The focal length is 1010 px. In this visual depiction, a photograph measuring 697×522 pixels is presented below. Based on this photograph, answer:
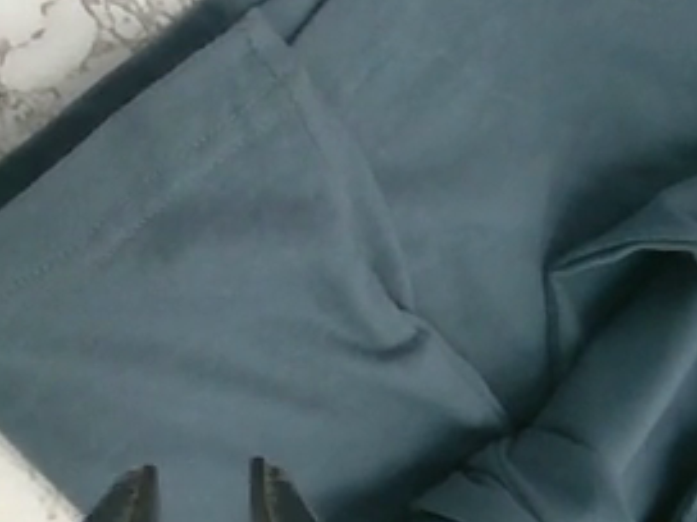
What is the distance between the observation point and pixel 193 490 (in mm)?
257

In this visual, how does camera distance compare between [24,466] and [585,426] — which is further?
[585,426]

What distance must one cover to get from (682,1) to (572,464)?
0.452 ft

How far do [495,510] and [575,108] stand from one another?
0.380ft

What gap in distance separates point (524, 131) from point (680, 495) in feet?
0.42

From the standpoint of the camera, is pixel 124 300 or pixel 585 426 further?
pixel 585 426

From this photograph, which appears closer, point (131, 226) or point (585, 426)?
point (131, 226)

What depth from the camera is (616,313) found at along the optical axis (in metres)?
0.30

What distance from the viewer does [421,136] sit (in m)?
0.27

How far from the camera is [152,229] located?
0.23 metres

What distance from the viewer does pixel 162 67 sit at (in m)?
0.23

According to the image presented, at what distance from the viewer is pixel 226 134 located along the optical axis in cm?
23.1

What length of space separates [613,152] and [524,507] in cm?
11.0

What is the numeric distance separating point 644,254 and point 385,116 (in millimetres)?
91

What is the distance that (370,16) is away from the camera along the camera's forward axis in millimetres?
255

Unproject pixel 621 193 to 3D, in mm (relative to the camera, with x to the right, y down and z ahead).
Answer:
(79, -19, 311)

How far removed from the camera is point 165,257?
233 millimetres

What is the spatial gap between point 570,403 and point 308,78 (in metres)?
0.12

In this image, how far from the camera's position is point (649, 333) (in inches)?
11.56

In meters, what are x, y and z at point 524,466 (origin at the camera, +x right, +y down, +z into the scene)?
(0.046, 0.055, 0.272)

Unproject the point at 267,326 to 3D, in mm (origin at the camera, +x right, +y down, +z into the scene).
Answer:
(-21, 17, 257)
